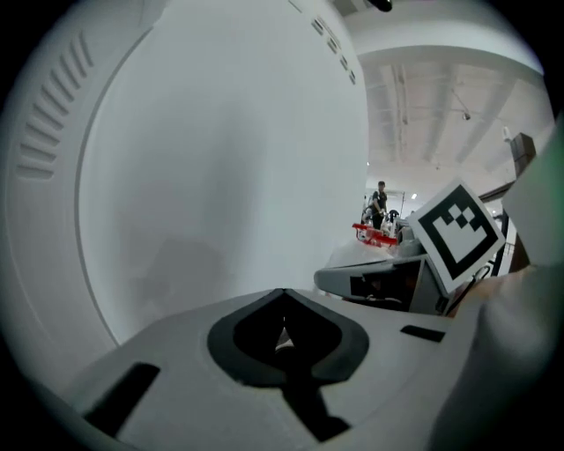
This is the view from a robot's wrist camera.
Query: At what distance from the camera does the red handle at (374, 233) appear?
Result: That's 39 cm.
Query: At what distance from the camera does pixel (349, 151) appear?
Result: That's 56 cm.
Query: At what distance from the camera does pixel (295, 252) appear?
Result: That's 37 cm.
Query: At what distance from the camera does pixel (215, 138) appear?
Result: That's 17 cm.
Query: At what distance from the camera does pixel (388, 171) appear?
Result: That's 412 cm.
Query: At what distance from the camera does pixel (329, 233) appear?
Result: That's 52 cm.
Query: Estimate how far from the lens pixel (172, 201) is.
Result: It's 15 cm away.
